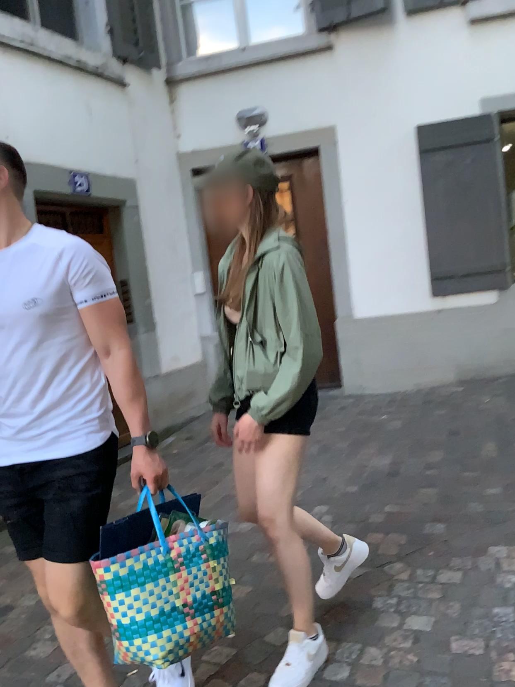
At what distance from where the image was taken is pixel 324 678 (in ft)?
6.91

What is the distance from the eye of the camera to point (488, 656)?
208cm

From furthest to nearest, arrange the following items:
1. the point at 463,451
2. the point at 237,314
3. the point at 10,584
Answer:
the point at 463,451 → the point at 10,584 → the point at 237,314

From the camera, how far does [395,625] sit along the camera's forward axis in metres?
2.31

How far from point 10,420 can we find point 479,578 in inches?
71.6

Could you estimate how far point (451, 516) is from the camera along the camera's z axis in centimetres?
309

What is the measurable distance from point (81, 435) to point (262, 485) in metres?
0.62

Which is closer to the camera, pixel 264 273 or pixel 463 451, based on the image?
pixel 264 273

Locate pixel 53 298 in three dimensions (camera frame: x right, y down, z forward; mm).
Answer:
(-537, -118, 1745)

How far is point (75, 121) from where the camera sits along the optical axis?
461 cm

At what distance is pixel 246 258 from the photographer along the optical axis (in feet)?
6.83

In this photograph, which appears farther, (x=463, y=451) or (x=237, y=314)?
(x=463, y=451)

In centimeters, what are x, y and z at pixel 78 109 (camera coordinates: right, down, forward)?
(-126, -165, 465)

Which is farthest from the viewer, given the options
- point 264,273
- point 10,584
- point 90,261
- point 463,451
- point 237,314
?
point 463,451

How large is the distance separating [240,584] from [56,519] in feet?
2.71

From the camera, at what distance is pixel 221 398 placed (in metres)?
2.29

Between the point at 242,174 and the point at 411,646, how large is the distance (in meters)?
1.62

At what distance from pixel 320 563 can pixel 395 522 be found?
0.74 m

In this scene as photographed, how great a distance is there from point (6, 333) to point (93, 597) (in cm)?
76

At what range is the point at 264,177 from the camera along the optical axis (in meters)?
2.02

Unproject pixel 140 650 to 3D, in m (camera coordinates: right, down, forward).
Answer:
(-0.29, 0.76, 1.64)

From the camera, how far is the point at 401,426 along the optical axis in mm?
4540

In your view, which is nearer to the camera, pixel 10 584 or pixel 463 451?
pixel 10 584
